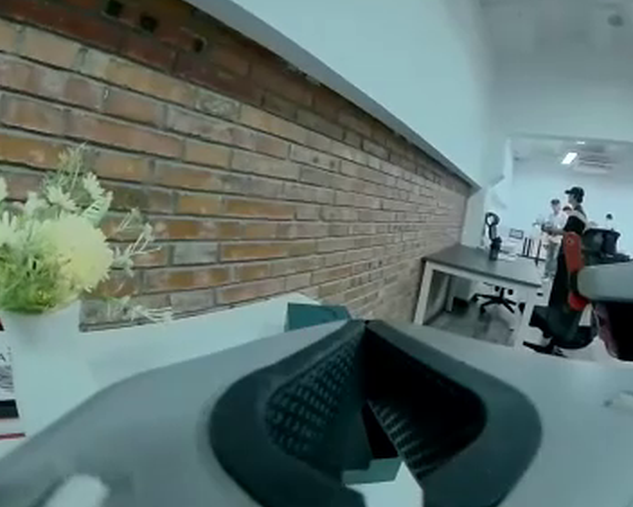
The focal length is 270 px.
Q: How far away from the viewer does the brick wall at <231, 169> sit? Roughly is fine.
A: The depth is 26 in.
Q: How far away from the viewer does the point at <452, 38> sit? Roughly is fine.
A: The depth is 45 in.
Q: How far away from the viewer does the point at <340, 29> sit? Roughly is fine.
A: The depth is 22 in.
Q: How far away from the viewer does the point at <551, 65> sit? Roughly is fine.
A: The depth is 73 in.
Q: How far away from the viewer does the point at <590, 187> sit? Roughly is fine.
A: The depth is 140 in.
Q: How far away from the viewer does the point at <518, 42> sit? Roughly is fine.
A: The depth is 74 in.
